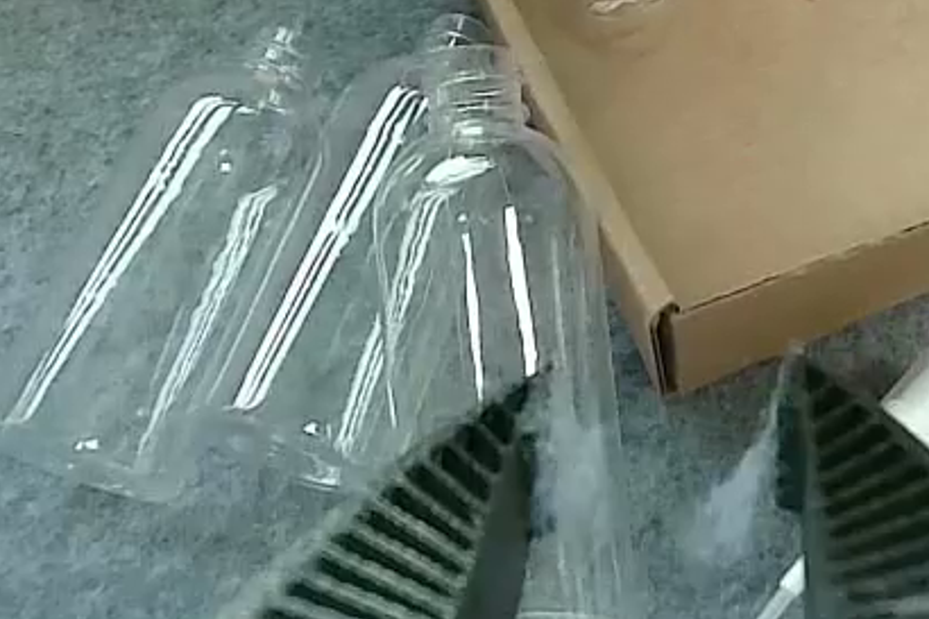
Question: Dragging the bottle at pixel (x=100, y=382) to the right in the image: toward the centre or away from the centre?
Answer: toward the centre

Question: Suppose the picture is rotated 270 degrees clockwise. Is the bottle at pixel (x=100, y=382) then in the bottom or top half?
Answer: bottom

